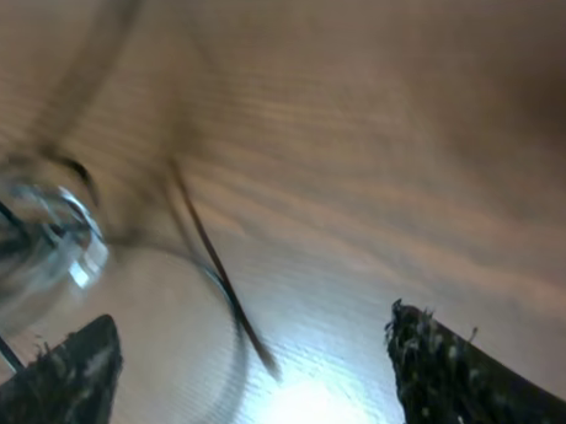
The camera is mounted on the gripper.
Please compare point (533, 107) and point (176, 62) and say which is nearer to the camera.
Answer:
point (533, 107)
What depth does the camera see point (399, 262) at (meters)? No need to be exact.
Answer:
0.22 m
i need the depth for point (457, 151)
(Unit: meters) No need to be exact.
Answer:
0.22 m
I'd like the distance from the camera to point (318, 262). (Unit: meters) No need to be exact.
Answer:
0.24 m
